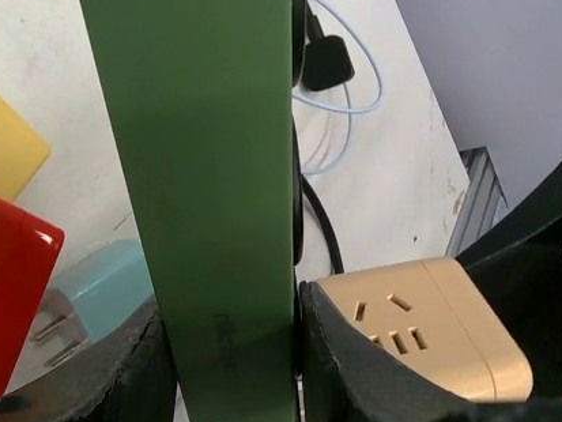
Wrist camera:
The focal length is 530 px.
**Question:** Going by depth from the camera, is the spot at pixel (206, 93) the nearer one relative to the spot at pixel (91, 277)?
**Answer:** Yes.

**Question:** Is the spot at pixel (463, 335) more remote from the camera than the green power strip at (210, 142)?
**Answer:** Yes.

**Question:** Determine the distance from the spot at pixel (60, 372) to the green power strip at (210, 142). Use centimetres.
**Answer:** Roughly 4.5 centimeters.

**Question:** which one closer to camera, the spot at pixel (207, 396) or the spot at pixel (60, 372)?
**Answer:** The spot at pixel (60, 372).

**Question:** Please report the distance between the lens and the spot at pixel (423, 324). Use centimetres.
**Answer:** Roughly 16.5 centimeters.

**Question:** Measure how far the spot at pixel (423, 324) and the spot at pixel (463, 335) are from each other. Use centimetres.
**Answer:** Roughly 1.2 centimeters.

**Question:** Distance of the spot at pixel (127, 56) from the lens, in centimetres?
**Answer:** Roughly 7.5 centimeters.

